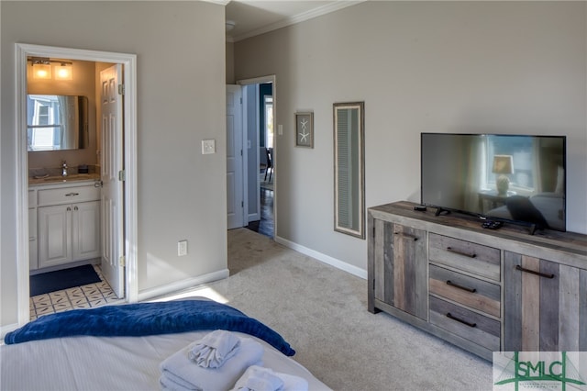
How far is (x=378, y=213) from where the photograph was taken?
10.3 ft

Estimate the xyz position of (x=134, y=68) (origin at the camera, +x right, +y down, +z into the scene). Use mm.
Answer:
(-1287, -1028, 3338)

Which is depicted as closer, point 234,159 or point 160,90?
point 160,90

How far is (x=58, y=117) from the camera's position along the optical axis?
170 inches

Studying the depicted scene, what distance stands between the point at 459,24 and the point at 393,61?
65cm

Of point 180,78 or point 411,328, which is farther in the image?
point 180,78

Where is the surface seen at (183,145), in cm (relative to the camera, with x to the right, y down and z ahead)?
(-98, -45, 369)

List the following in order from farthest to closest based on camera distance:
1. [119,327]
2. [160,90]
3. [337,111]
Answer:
[337,111], [160,90], [119,327]

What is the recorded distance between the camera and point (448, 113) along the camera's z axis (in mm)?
3236

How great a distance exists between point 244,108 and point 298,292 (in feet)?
10.3

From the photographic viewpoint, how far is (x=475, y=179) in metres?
2.73

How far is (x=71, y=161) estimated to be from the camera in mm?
4508

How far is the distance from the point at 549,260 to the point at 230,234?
419cm

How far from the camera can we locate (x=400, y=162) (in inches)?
143

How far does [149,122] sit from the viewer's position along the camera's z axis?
11.4ft

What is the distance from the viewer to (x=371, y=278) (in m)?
3.24

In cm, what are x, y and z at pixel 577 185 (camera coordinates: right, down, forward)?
(177, -6, 257)

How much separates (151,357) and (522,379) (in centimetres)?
208

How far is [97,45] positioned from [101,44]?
29 mm

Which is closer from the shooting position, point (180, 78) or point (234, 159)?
point (180, 78)

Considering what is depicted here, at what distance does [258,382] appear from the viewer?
119 cm

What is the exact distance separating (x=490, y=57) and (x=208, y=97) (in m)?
2.34

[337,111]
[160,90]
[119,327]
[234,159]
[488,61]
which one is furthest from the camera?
[234,159]
